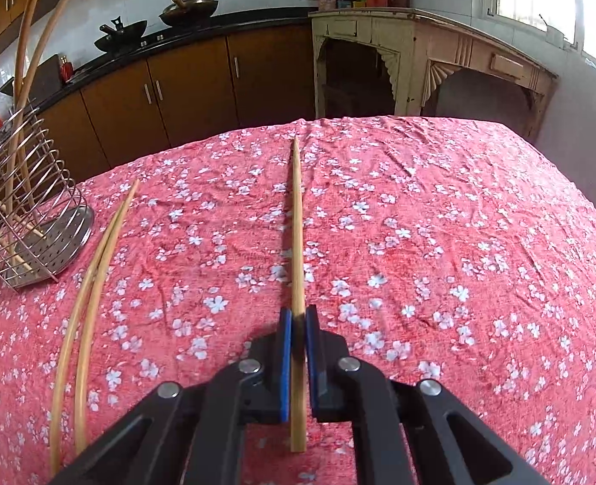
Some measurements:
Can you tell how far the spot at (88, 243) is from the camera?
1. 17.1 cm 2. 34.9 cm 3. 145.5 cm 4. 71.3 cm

1. 17.1 cm

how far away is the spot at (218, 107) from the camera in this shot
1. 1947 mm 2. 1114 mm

2. 1114 mm

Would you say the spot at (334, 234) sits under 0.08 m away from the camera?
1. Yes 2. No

2. No

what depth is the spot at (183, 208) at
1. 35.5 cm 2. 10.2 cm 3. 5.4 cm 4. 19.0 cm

4. 19.0 cm

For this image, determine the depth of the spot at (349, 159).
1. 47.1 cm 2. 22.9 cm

2. 22.9 cm

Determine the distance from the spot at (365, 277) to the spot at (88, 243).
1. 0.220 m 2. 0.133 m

1. 0.220 m

